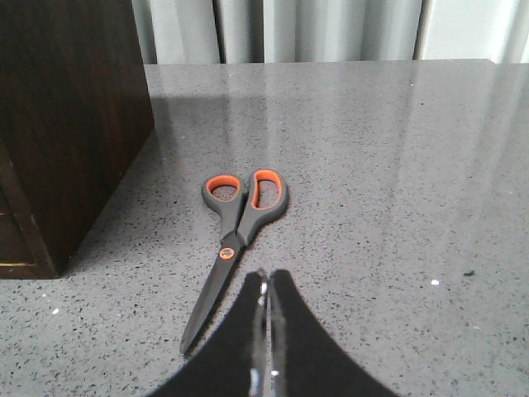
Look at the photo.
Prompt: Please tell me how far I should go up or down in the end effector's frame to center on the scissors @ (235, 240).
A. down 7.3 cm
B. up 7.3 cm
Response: A.

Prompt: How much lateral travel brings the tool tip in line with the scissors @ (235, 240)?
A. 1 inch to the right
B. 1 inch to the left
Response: B.

